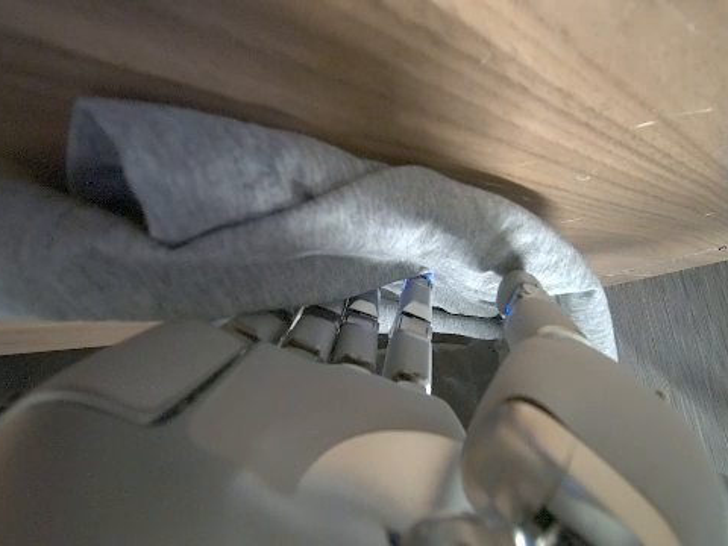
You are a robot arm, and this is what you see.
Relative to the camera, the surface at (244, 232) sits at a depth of 0.09 m.
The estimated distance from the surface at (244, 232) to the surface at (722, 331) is 1.98 m.
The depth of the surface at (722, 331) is 1.31 m.
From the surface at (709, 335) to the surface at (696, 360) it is 0.11 m.
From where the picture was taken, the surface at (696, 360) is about 1.37 m away.
